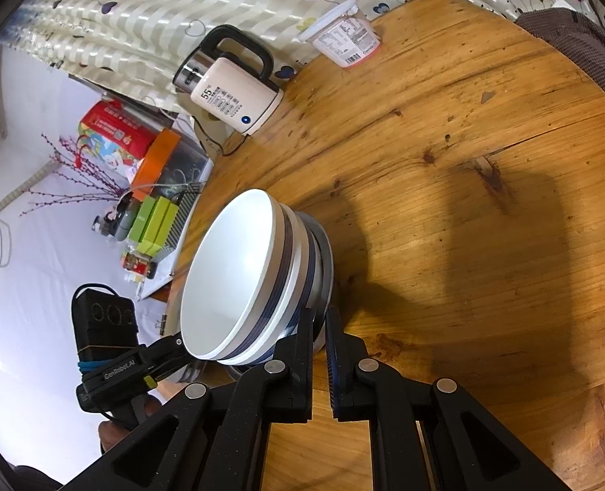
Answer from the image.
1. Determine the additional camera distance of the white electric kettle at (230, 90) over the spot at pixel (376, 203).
I'd say 0.263 m.
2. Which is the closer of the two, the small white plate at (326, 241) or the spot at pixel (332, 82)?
I'd say the small white plate at (326, 241).
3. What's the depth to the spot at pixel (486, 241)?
The spot at pixel (486, 241) sits about 0.110 m away.
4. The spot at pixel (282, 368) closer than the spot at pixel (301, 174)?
yep
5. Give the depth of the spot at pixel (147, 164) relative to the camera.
It's 0.683 m away.
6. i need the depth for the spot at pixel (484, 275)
Somewhere near 0.105 m.
